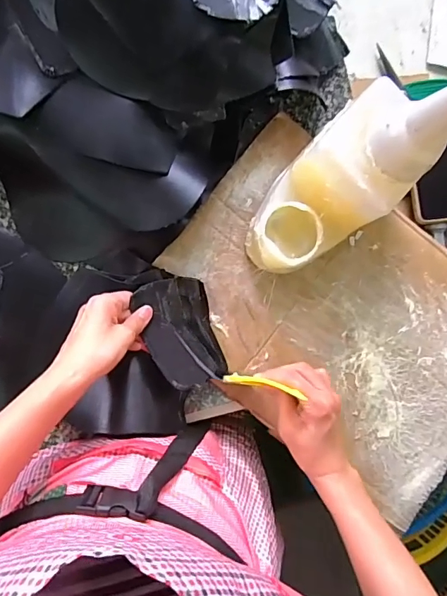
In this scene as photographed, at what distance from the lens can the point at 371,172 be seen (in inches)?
17.03

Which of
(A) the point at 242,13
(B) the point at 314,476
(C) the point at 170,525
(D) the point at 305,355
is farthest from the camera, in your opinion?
(D) the point at 305,355

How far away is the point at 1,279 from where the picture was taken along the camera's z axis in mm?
473

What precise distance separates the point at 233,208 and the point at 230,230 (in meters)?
0.026

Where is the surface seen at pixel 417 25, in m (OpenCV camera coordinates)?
(0.273, -0.383, 0.617)

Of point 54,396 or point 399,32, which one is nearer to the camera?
point 54,396

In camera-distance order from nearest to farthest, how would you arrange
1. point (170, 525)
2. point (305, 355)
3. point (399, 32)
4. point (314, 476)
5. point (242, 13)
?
1. point (170, 525)
2. point (242, 13)
3. point (314, 476)
4. point (305, 355)
5. point (399, 32)

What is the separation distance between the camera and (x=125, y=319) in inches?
18.54

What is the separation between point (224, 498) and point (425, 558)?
40.14 inches

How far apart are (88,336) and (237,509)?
0.711ft

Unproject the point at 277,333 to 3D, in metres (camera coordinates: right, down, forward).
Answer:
(0.066, 0.043, 0.535)

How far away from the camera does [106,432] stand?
481mm

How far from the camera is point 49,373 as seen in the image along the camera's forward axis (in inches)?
15.49

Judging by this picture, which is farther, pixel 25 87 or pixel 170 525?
pixel 25 87

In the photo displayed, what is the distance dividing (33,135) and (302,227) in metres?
0.304

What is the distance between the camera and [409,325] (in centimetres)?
55.7

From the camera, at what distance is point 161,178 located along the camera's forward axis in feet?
1.483

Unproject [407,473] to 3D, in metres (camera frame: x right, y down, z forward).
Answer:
(0.227, 0.217, 0.542)

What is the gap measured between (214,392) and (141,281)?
16.0 cm

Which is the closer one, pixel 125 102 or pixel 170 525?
pixel 170 525

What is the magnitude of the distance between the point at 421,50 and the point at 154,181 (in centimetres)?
44.8

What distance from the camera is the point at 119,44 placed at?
0.420 m

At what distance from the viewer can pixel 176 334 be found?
1.639ft
